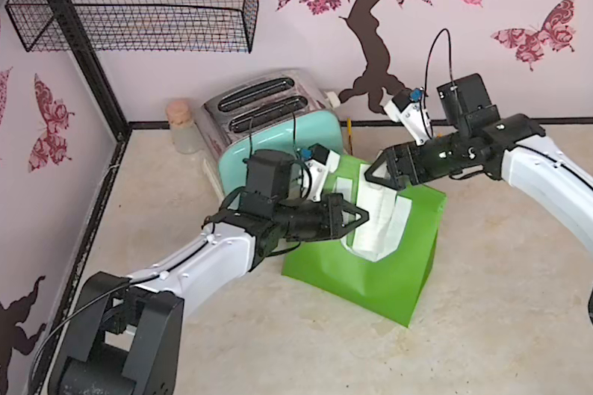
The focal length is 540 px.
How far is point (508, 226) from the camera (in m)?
1.063
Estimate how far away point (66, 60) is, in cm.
106.9
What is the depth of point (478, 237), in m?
1.048
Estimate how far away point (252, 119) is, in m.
0.998
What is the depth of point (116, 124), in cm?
122.0
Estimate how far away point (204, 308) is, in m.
0.570
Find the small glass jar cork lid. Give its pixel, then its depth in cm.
(181, 112), 110.5 cm
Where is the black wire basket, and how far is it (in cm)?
(57, 7), 97.8 cm
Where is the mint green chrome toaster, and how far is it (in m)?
(287, 110), 1.004 m
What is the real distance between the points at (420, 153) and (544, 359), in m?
0.406
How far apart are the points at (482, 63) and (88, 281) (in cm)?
91.5
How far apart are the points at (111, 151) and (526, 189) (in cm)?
97.2
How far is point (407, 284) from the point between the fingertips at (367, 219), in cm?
12.2
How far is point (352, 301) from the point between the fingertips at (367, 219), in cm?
14.2
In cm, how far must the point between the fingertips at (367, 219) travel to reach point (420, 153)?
14.7
